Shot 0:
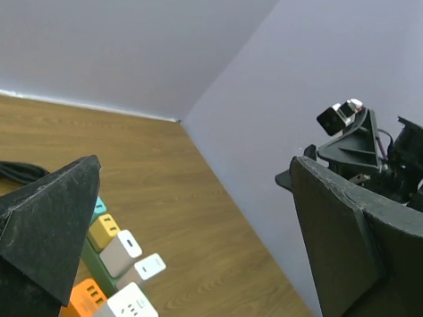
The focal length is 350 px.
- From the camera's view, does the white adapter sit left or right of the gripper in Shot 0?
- Left
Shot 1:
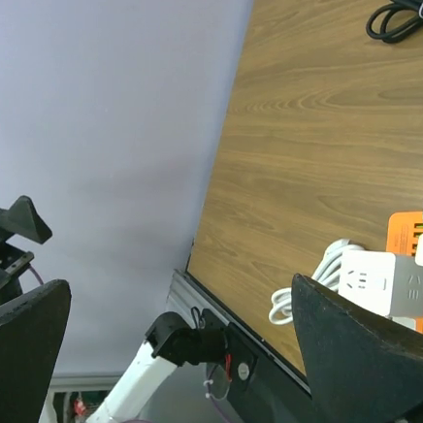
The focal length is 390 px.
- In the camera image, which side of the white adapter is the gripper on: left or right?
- Left
